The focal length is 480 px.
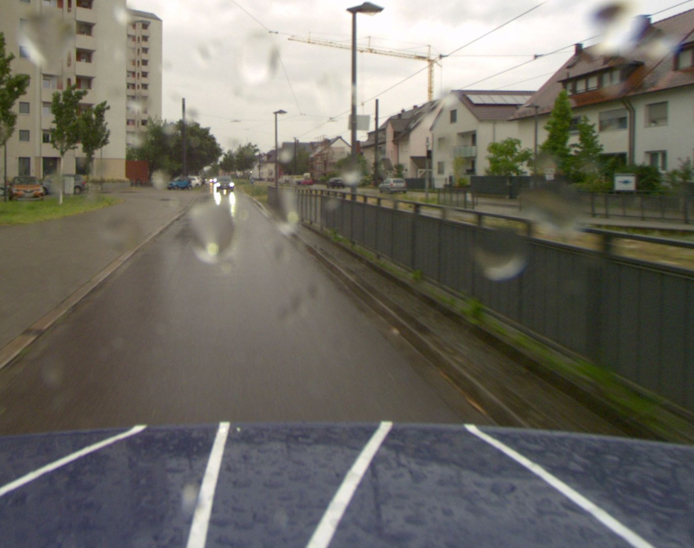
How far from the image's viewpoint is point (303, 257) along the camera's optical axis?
952 centimetres

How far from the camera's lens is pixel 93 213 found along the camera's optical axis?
57.1 feet

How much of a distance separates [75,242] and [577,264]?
10.4 meters

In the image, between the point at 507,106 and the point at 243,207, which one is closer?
the point at 243,207

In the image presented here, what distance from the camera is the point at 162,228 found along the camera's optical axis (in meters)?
13.8

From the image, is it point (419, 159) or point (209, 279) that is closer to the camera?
point (209, 279)

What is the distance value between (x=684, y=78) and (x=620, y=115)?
462cm

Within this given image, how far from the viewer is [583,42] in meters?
42.9

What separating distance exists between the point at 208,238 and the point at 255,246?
196 cm

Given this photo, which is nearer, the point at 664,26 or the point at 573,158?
the point at 573,158

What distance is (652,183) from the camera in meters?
30.6

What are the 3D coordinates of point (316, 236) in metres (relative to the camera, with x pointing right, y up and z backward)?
(-0.82, 0.88, -11.49)

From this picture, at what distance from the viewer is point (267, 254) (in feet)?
32.1

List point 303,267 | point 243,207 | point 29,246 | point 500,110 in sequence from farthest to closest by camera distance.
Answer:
point 500,110 → point 243,207 → point 29,246 → point 303,267

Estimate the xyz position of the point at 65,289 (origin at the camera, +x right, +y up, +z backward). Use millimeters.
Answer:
(-4010, -306, -6259)

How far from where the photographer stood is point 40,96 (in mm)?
37770

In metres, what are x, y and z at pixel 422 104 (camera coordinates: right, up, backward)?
(10.34, 24.56, -71.06)

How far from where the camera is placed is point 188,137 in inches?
2366

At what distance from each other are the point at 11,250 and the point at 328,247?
6.62 meters

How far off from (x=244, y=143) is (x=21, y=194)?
46739mm

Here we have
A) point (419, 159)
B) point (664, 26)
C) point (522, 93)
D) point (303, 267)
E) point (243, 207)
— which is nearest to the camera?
point (303, 267)

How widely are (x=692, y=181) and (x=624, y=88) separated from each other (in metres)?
10.7

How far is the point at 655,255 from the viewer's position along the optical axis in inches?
470
